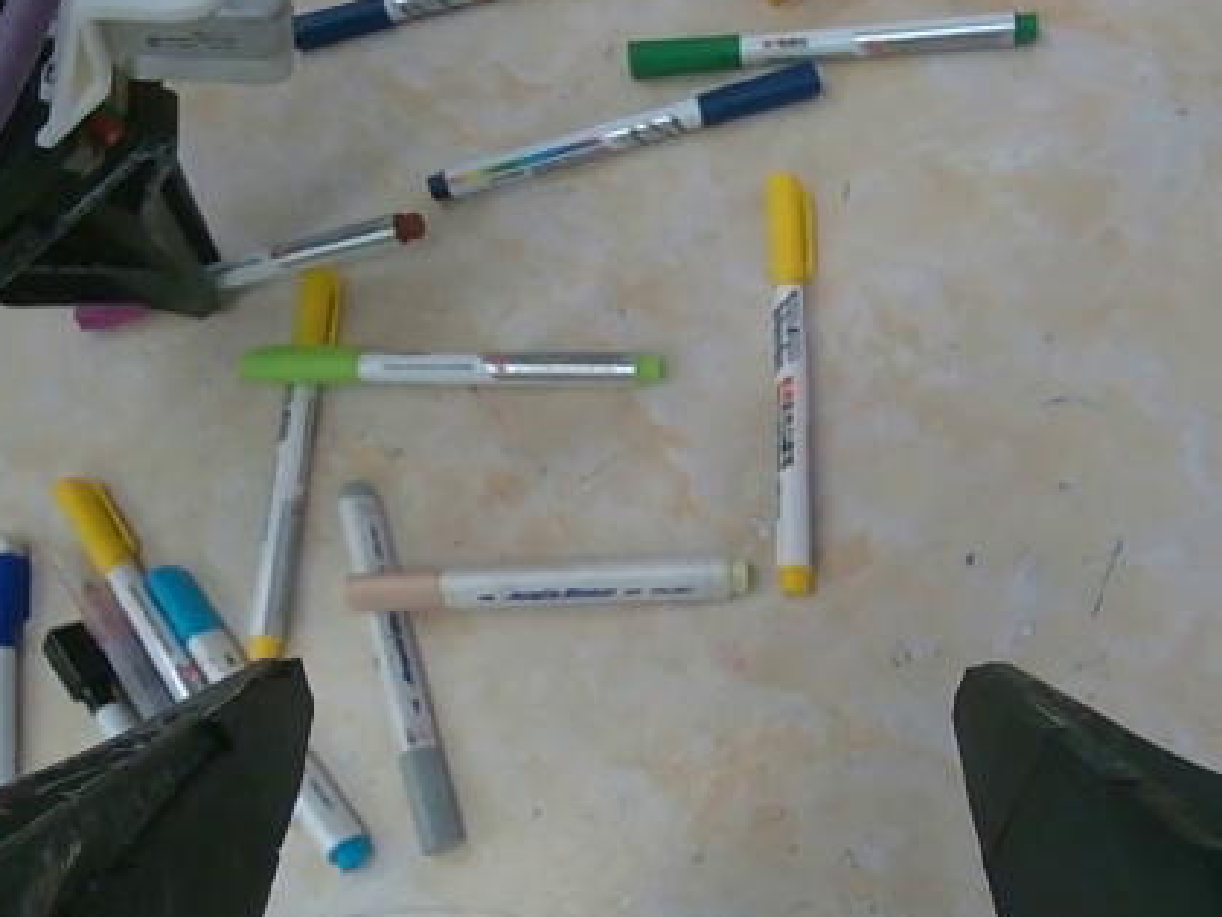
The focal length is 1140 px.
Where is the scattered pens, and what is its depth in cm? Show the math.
Location: (562, 583)
Opposite edges: (347, 594), (748, 577)
Size in the image = √((748 - 347)² + (594 - 577)²) = 401 px
Actual size ≈ 12.3 cm
Depth = focal length · actual size / size in the image = 1140 · 12.3 / 401 = 35.0 cm
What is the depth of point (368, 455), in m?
0.387
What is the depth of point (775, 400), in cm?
36.5
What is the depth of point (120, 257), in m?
0.360
